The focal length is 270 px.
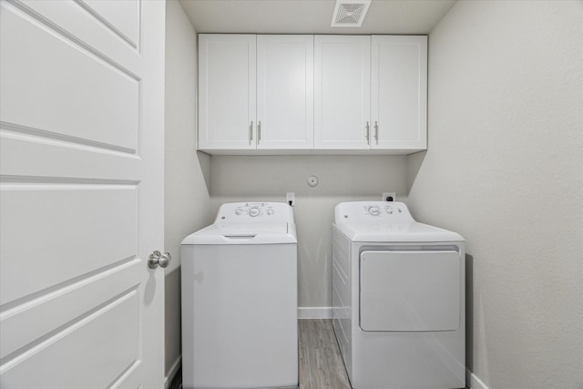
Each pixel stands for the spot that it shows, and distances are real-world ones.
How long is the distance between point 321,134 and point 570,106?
4.47 feet

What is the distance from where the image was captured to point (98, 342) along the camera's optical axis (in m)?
0.73

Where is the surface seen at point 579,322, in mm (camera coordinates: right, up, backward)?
(1076, -479, -1008)

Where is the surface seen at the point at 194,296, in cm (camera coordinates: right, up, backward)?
(-55, -58, -154)

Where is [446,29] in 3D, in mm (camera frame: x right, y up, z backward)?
(1063, 1129, -1849)

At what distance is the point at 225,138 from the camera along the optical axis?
2.08 metres

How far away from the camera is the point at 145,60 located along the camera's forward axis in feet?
3.10

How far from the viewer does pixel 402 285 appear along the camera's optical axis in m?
1.53

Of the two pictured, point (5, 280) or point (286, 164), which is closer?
point (5, 280)

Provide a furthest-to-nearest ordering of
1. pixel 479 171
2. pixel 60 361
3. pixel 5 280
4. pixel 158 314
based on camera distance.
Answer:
pixel 479 171 > pixel 158 314 > pixel 60 361 > pixel 5 280

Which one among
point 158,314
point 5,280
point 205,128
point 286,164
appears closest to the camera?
point 5,280

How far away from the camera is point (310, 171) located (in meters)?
2.45

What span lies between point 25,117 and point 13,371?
48cm

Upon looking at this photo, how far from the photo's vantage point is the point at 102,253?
74 cm

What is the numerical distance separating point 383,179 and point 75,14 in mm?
2287

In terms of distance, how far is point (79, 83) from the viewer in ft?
2.18

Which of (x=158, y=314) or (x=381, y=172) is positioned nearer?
(x=158, y=314)

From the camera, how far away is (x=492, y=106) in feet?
4.71

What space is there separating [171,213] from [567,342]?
192 centimetres

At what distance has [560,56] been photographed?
1.08 m

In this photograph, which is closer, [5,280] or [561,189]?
[5,280]

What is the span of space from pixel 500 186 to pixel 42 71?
1797 mm

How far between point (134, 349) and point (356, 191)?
2.00 metres
